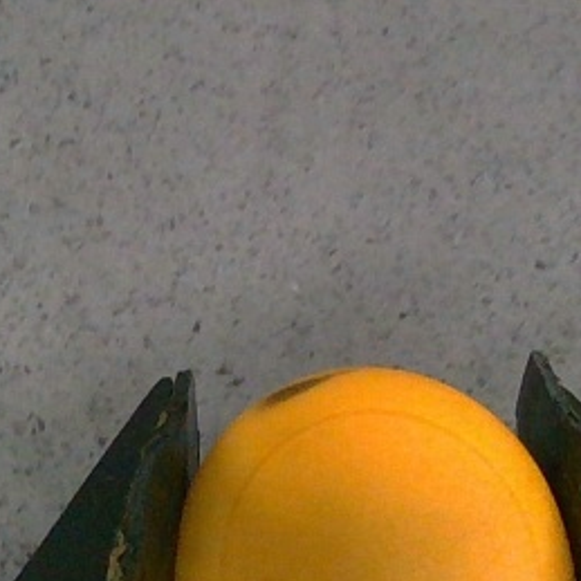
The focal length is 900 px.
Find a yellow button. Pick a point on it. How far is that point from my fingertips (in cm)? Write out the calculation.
Where the fingertips would meet: pixel (338, 397), depth ≈ 10.2 cm
Yellow button: pixel (377, 570), depth ≈ 7.6 cm
Forward = object depth - fingertip depth = 7.6 - 10.2 = -2.6 cm
Right of the fingertips ≈ 0.1 cm
Down from the fingertips ≈ 1.0 cm
Distance = sqrt(forward^2 + right^2 + down^2) = sqrt((-2.6)^2 + 0.1^2 + 1.0^2) = 2.8 cm
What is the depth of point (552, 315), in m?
0.24
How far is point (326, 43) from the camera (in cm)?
28.9
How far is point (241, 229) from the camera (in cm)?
24.6
